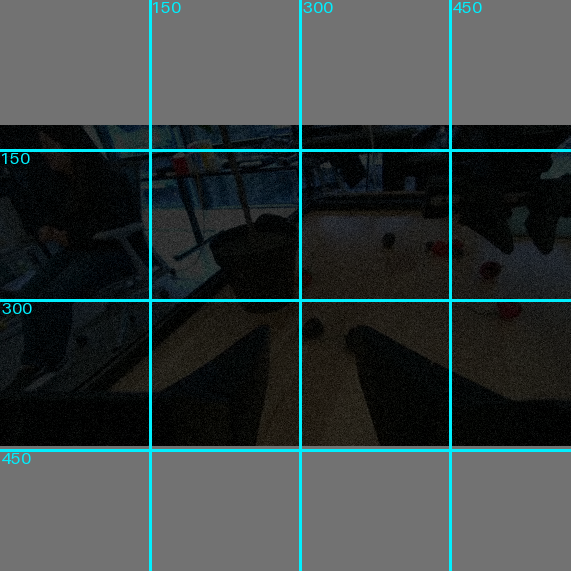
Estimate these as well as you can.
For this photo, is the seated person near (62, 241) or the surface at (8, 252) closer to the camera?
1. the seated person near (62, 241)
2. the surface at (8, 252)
1. the seated person near (62, 241)
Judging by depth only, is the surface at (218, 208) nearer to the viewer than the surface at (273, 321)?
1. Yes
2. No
2. No
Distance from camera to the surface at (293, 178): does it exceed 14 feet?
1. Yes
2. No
2. No
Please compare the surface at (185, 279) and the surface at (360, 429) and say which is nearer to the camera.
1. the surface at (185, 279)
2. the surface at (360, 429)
2. the surface at (360, 429)
